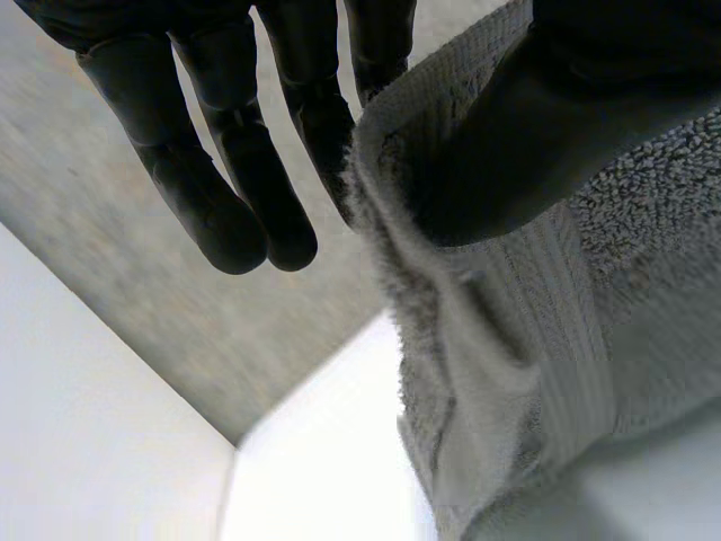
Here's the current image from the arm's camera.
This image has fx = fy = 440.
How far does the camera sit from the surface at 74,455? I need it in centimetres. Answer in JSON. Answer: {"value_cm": 44.9}
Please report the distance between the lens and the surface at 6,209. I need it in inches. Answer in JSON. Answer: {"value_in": 24.6}
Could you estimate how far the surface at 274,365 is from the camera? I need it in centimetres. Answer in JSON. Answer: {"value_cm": 72.5}
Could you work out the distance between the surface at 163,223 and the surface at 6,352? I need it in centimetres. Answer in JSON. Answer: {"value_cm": 26.3}
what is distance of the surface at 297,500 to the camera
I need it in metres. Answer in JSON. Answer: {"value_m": 0.455}
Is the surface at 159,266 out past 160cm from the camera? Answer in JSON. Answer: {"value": false}
